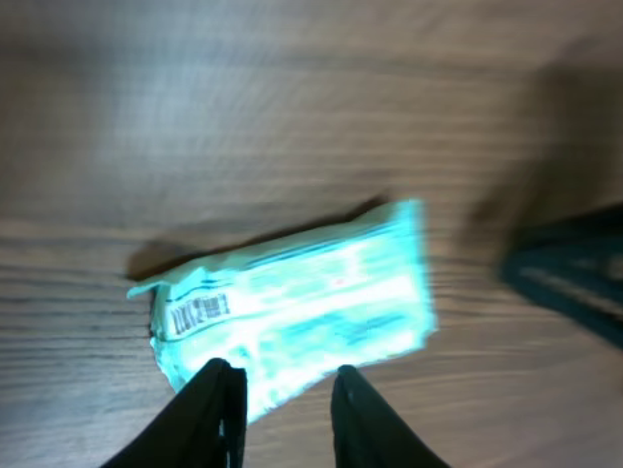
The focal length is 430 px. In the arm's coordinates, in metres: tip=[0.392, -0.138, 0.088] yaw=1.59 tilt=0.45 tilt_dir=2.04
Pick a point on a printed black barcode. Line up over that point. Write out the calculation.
Printed black barcode: at (203, 309)
Where the gripper would land: (191, 259)
Gap right in the picture ~ 0.002 m
Gap up in the picture ~ -0.017 m
Picture right, in the arm's axes = (cos(yaw), sin(yaw)) = (cos(1.59), sin(1.59)) = (-0.019, 1.000)
Picture up, in the arm's axes = (-sin(yaw), cos(yaw)) = (-1.000, -0.019)
Move = gap right * picture right + gap up * picture up = 0.002 * (-0.019, 1.000) + (-0.017) * (-1.000, -0.019) = (0.017, 0.002) m
New position = tip + move = (0.392, -0.138) + (0.017, 0.002) = (0.409, -0.136) m
Length of the move = sqrt(0.017**2 + 0.002**2) = 0.017 m
Lined up before moving (within 0.02 m)? 0.017 < 0.02, so yes
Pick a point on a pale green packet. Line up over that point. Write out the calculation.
Pale green packet: at (300, 303)
Where the gripper would land: (191, 259)
Gap right in the picture ~ 0.043 m
Gap up in the picture ~ -0.021 m
Picture right, in the arm's axes = (cos(yaw), sin(yaw)) = (cos(1.59), sin(1.59)) = (-0.019, 1.000)
Picture up, in the arm's axes = (-sin(yaw), cos(yaw)) = (-1.000, -0.019)
Move = gap right * picture right + gap up * picture up = 0.043 * (-0.019, 1.000) + (-0.021) * (-1.000, -0.019) = (0.020, 0.043) m
New position = tip + move = (0.392, -0.138) + (0.020, 0.043) = (0.412, -0.095) m
Length of the move = sqrt(0.020**2 + 0.043**2) = 0.047 m
Lined up before moving (within 0.02 m)? 0.047 >= 0.02, so no
